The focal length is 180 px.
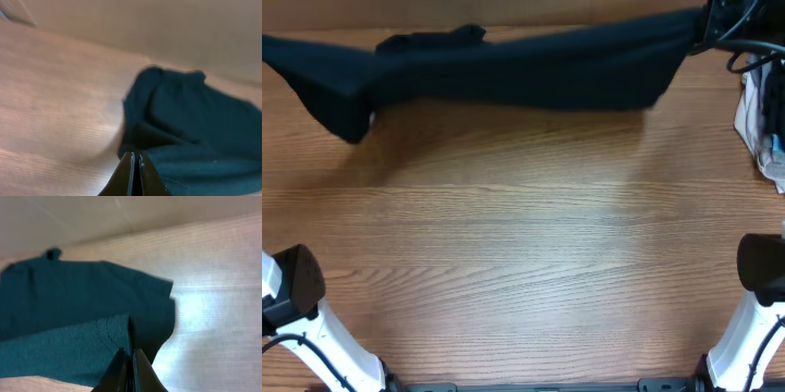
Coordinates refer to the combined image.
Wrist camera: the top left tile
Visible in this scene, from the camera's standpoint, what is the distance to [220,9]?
14.11 inches

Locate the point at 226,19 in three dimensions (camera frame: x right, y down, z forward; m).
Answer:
(0.211, -0.173, 0.381)

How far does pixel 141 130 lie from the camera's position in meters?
0.499

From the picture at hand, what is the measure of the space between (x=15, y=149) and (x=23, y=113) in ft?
0.316

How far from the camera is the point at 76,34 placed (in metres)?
0.566

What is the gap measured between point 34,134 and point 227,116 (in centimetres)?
56.8

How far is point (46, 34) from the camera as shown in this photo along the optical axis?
1.884 ft

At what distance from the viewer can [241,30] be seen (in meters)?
0.401

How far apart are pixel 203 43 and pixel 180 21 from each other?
0.105 metres

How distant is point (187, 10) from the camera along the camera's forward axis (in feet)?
1.241

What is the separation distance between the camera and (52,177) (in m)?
0.442

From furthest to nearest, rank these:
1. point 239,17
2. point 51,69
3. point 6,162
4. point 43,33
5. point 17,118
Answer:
point 43,33 > point 51,69 > point 17,118 > point 6,162 > point 239,17

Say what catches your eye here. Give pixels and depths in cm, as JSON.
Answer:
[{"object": "clothes", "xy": [208, 135], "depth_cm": 51.2}]

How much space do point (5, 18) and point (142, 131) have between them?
55.6cm

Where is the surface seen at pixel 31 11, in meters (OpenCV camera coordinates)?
(-0.279, -0.244, 0.507)

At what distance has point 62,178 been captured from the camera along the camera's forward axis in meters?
0.444

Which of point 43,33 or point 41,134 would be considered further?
point 43,33

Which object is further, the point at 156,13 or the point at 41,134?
the point at 41,134
